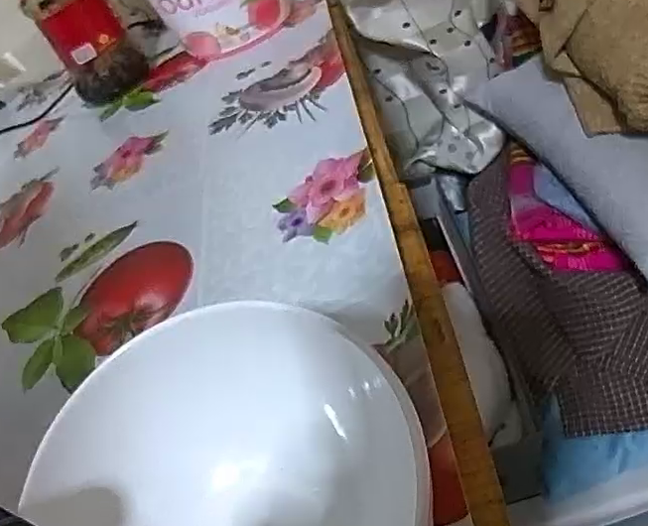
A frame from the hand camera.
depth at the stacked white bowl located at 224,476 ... 16 centimeters
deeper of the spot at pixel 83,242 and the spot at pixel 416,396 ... The spot at pixel 83,242
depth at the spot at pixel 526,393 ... 48 centimeters
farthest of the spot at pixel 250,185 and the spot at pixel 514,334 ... The spot at pixel 514,334
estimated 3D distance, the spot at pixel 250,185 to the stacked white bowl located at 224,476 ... 17 centimeters
